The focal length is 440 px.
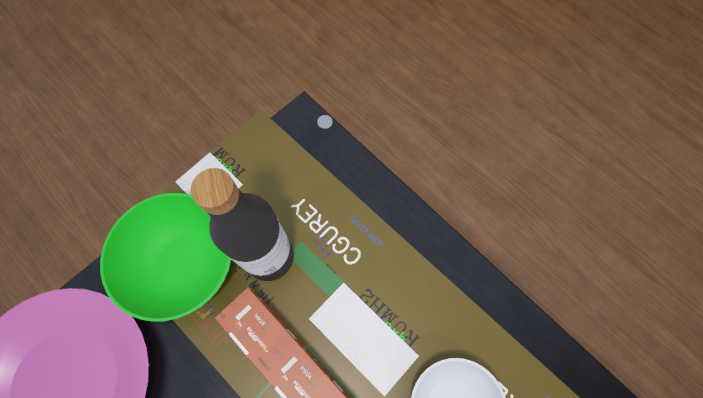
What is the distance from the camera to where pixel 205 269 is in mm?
516

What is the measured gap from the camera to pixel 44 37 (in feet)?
4.600

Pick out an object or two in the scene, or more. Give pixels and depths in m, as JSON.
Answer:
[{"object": "bowl", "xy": [162, 259], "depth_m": 0.520}, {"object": "bottle", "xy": [243, 225], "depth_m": 0.356}, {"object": "coin", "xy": [324, 122], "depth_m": 0.586}]

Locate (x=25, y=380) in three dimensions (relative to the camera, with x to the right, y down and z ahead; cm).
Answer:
(-35.5, 19.7, 47.6)

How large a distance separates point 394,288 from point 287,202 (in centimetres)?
16.8

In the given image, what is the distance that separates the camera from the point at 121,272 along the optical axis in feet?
1.615

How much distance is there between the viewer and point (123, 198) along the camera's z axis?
122.1 cm

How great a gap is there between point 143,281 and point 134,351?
77mm

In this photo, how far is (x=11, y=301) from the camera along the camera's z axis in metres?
1.127

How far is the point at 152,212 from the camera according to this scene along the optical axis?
511mm

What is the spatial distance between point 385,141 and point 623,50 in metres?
0.835

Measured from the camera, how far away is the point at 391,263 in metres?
0.524

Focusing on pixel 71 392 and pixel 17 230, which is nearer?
pixel 71 392

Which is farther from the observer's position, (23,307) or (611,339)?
(611,339)

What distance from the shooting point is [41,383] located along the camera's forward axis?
18.71 inches

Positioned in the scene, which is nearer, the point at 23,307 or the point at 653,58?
the point at 23,307

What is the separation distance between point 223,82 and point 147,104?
0.236 metres

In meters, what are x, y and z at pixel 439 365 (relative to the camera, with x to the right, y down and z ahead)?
(0.093, 0.175, 0.460)
